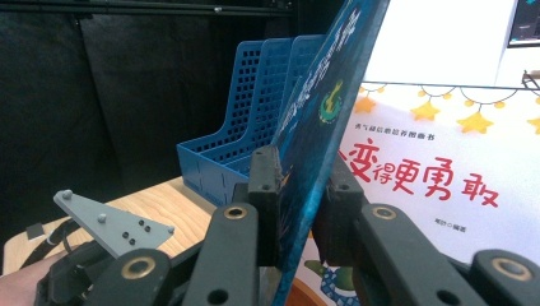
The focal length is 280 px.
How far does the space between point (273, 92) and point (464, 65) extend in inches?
53.71

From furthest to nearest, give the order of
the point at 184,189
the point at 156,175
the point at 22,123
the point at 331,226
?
1. the point at 156,175
2. the point at 22,123
3. the point at 184,189
4. the point at 331,226

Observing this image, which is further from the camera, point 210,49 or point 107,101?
point 210,49

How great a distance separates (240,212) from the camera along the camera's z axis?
7.3 centimetres

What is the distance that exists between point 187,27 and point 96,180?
0.758 meters

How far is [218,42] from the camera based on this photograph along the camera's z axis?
134.0cm

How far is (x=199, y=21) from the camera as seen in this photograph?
49.69 inches

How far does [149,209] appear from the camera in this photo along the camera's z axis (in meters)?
0.493

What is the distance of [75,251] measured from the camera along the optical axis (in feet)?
0.686

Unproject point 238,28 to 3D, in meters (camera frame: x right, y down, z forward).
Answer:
(-0.155, -0.628, 1.398)

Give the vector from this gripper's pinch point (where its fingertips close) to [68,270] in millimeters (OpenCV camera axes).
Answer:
(-158, 81, 91)

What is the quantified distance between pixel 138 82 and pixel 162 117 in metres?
0.176

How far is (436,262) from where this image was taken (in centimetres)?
5.4

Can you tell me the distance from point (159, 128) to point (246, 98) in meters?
0.741

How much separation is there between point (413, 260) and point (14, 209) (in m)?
1.265

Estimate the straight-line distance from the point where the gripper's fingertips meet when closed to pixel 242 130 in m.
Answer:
0.530

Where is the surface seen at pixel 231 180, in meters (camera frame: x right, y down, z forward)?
(-0.058, 0.042, 0.423)

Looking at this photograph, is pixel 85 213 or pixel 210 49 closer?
pixel 85 213

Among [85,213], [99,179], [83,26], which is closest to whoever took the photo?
[85,213]

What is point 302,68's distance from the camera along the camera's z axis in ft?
1.651

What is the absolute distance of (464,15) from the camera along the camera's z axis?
4.462 ft

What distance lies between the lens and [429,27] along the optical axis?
1436 mm

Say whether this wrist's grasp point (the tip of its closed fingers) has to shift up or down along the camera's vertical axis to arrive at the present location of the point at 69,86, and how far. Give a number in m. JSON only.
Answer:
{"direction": "up", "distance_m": 0.245}

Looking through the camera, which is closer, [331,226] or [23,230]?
[331,226]

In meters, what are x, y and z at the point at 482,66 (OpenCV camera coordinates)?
(1.082, -0.436, 1.397)

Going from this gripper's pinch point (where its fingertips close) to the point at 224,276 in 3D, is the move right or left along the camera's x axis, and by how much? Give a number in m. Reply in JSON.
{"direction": "left", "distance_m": 0.017}
